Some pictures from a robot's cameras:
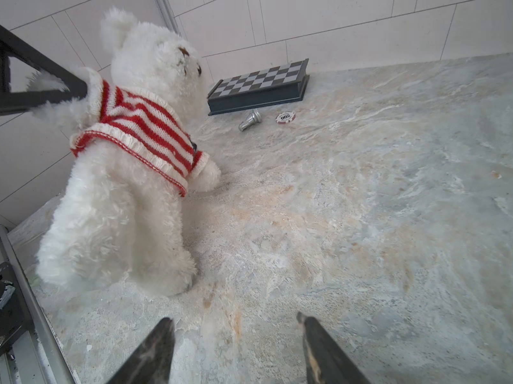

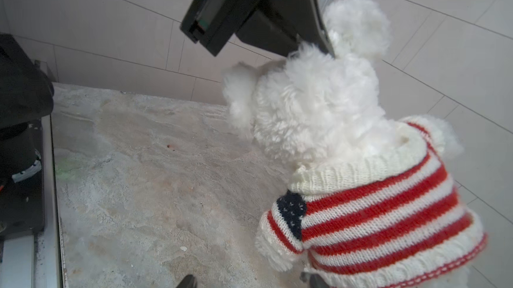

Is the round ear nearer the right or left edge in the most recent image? right
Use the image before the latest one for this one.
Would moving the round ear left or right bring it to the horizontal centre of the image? right
